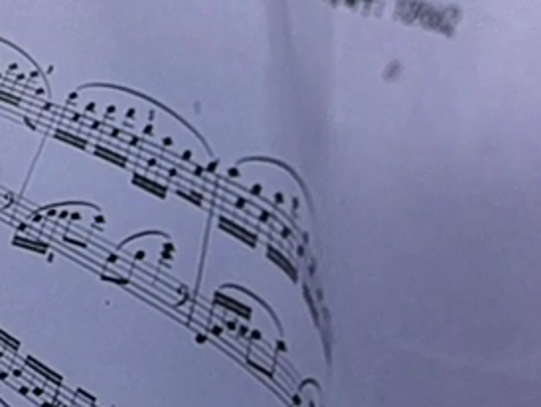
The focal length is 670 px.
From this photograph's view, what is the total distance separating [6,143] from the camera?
0.167m

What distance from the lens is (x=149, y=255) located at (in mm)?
151

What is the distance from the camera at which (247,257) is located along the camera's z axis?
0.144 meters

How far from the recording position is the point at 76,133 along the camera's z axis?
0.162m

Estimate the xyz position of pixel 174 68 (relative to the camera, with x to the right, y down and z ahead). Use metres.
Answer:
(-0.023, -0.032, 0.157)

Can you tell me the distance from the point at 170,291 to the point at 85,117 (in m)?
0.049

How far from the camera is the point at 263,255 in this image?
14.3 cm

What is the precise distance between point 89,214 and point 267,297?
49 mm

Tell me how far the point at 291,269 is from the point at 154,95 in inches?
2.12

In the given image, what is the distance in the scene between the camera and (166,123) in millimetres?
156

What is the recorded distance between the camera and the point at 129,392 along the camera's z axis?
144mm

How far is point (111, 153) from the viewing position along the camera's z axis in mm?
158

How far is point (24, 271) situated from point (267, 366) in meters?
0.066

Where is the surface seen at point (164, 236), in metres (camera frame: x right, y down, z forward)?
(-0.024, 0.007, 0.151)

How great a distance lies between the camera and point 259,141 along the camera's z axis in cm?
14.8

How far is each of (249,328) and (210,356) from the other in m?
0.011

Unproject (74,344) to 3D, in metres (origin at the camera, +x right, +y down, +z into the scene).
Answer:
(-0.046, 0.032, 0.150)
